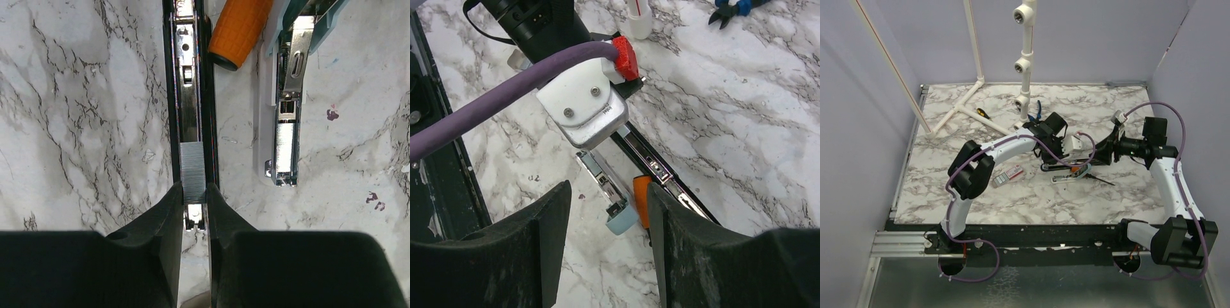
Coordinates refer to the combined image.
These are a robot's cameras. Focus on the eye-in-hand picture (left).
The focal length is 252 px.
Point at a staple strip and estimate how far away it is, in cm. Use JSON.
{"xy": [192, 164], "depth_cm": 13.5}
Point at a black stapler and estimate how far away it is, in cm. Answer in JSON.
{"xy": [192, 83], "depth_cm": 15.4}
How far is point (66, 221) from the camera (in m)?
0.215
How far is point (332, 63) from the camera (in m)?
0.174
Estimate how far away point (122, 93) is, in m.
0.182
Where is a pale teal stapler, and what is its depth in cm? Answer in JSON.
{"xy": [285, 128], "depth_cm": 16.2}
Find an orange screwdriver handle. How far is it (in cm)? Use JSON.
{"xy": [241, 29], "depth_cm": 14.6}
